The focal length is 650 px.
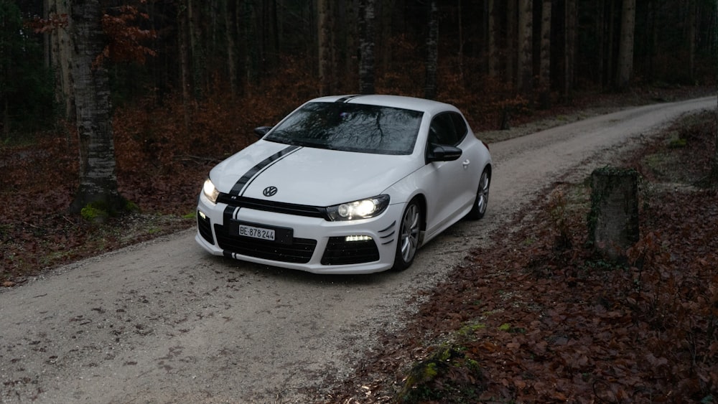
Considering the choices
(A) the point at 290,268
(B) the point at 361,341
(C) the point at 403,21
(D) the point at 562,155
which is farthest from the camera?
(C) the point at 403,21

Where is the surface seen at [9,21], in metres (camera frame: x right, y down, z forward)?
(-16.84, -8.72, 31.31)

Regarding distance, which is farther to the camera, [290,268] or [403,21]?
[403,21]

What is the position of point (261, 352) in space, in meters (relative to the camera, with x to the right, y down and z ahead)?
(-0.78, 1.21, 5.21)

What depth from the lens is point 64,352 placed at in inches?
198

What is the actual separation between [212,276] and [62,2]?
11.1m

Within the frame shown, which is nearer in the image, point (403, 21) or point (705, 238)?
point (705, 238)

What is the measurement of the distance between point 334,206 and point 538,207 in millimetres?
5280

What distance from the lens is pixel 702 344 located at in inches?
179

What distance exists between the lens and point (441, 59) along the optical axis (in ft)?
107

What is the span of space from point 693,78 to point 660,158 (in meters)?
34.3

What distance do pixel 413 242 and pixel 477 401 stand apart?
3368 mm

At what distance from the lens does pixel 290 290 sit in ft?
21.5

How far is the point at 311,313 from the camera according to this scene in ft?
19.8

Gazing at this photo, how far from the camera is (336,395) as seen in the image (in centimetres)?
460

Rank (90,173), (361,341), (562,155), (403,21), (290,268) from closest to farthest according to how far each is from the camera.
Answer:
(361,341)
(290,268)
(90,173)
(562,155)
(403,21)

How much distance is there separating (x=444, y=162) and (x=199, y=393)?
4.62 meters

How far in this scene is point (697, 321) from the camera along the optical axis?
16.7 ft

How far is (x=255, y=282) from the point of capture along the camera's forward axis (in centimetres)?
670

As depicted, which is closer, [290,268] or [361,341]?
[361,341]

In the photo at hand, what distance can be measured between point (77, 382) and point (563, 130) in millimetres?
19858

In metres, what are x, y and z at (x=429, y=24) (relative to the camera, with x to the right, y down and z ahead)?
(2.35, -5.89, 21.56)

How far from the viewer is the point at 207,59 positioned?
3331 cm
